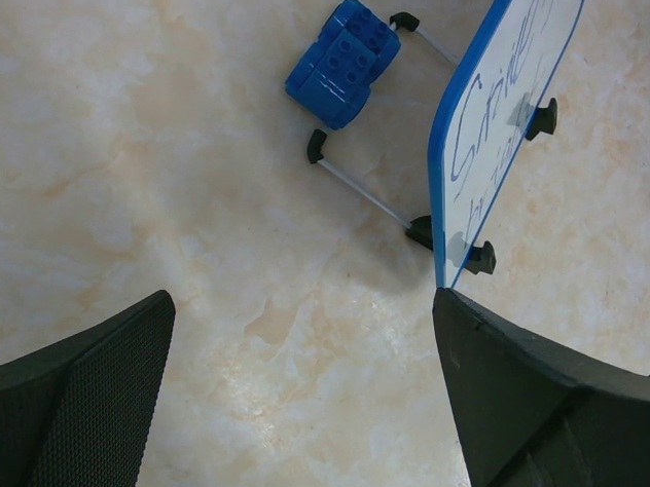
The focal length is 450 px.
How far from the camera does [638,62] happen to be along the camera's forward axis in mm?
481

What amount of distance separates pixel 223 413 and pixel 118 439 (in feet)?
0.70

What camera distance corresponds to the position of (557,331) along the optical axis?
0.41 m

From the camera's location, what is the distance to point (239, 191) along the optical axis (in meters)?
0.32

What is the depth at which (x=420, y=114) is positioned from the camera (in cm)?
37.9

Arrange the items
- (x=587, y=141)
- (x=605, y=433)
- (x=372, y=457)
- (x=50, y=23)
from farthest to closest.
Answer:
(x=587, y=141), (x=372, y=457), (x=50, y=23), (x=605, y=433)

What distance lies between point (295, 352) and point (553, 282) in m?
0.25

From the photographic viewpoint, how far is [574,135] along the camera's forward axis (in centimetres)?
44.0

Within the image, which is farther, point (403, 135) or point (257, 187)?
point (403, 135)

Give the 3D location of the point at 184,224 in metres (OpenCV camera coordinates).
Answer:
(-0.098, -0.013, 0.304)

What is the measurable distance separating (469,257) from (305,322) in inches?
5.43

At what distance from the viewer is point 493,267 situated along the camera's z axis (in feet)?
1.17

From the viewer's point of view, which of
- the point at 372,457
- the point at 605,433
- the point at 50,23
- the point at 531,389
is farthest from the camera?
the point at 372,457

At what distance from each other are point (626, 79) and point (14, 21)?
55.2 centimetres

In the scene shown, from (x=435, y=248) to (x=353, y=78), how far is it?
14.2 centimetres

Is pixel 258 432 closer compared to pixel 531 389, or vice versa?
pixel 531 389

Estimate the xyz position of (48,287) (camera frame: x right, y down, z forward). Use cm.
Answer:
(-17.5, 2.8, 27.1)

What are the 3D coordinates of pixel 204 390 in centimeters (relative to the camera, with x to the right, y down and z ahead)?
(-8.3, 10.1, 30.0)

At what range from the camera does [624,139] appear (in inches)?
18.31

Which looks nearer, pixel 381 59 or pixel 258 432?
pixel 258 432

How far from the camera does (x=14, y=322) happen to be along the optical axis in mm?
263

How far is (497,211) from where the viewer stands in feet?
1.31

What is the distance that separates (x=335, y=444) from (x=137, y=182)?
0.777 feet
